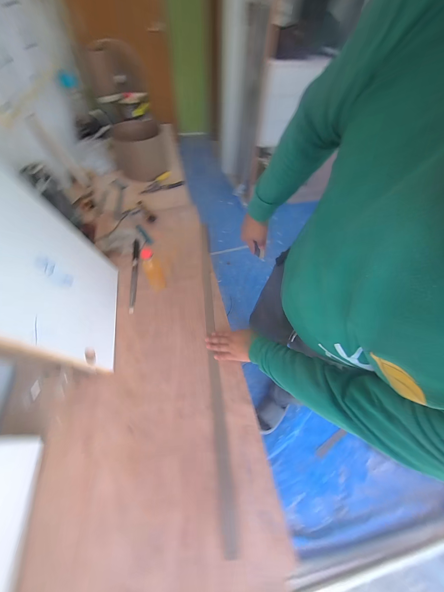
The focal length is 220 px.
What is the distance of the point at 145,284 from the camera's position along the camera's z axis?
794mm

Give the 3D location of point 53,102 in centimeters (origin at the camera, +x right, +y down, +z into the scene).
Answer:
(-89.2, -102.5, 114.0)

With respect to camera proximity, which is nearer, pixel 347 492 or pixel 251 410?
pixel 251 410

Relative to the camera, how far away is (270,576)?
16.44 inches

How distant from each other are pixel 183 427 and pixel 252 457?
178mm

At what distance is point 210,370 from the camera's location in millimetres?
619

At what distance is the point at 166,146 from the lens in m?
1.092

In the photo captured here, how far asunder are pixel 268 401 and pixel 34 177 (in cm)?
134.6

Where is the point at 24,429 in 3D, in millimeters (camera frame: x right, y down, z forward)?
(-456, 310, 499)

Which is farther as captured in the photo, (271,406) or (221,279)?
(221,279)

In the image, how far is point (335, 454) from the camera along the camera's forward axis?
1.030 metres

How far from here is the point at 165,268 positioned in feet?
2.694

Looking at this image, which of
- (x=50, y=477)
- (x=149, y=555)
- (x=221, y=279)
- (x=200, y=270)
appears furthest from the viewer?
(x=221, y=279)

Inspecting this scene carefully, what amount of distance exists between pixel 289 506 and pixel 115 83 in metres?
3.169

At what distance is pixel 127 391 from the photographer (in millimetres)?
574

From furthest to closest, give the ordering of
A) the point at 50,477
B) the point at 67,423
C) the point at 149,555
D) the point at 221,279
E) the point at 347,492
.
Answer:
the point at 221,279 > the point at 347,492 > the point at 67,423 > the point at 50,477 > the point at 149,555

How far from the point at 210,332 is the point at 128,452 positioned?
35.9 centimetres

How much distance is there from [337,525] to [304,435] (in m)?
0.325

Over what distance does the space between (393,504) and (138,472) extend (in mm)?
1145

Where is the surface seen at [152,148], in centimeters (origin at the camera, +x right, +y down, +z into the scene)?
(-34.9, -74.1, 108.2)

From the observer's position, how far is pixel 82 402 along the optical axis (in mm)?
552

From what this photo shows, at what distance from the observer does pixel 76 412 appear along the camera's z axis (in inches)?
21.23

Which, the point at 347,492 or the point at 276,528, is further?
the point at 347,492
